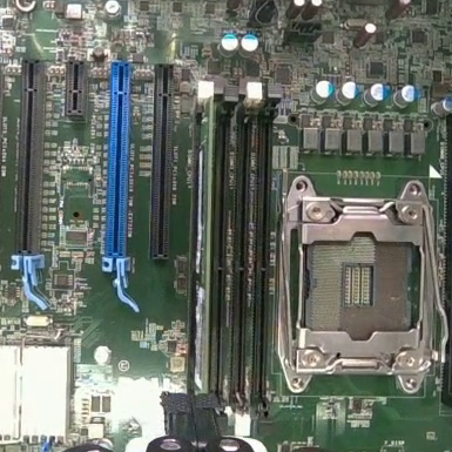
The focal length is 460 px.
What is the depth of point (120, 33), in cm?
22.2
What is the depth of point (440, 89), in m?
0.227
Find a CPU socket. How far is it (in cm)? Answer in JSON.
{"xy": [359, 302], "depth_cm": 22.1}
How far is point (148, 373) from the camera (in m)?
0.220
